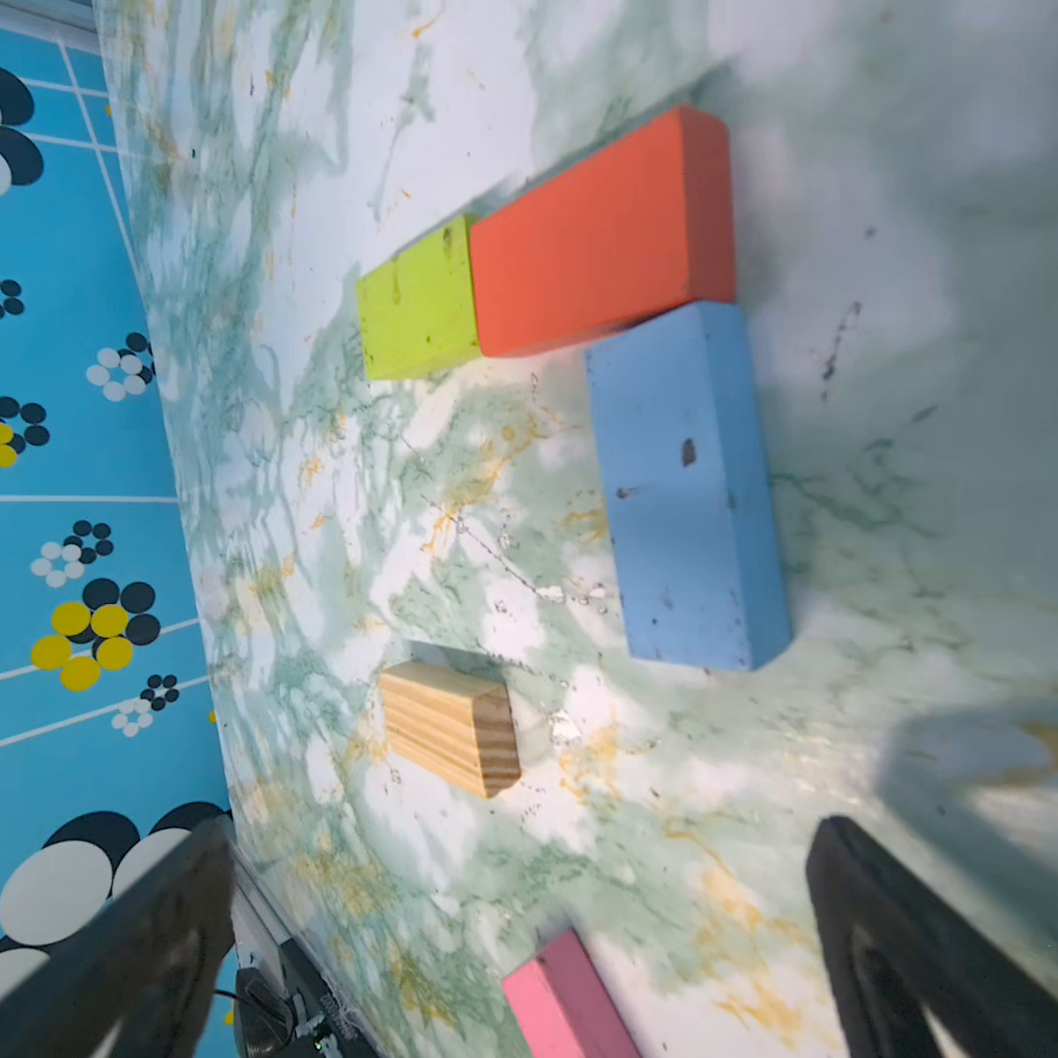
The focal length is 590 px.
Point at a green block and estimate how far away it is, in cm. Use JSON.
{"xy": [416, 292], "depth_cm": 16.2}
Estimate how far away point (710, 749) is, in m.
0.127
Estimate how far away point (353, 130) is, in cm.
20.7
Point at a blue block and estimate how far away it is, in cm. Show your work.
Pixel: (675, 416)
Edge pixels: (608, 503), (767, 479)
Span in pixels = √((767 − 608)² + (503 − 479)²) = 161 px
True span ≈ 2.9 cm
Distance from the camera = focal length × true span / span in pixels = 590 × 2.9 / 161 = 10.6 cm
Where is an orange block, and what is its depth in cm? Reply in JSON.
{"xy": [610, 248], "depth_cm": 11.2}
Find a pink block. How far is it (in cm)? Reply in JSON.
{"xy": [557, 997], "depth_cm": 15.8}
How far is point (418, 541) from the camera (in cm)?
20.9
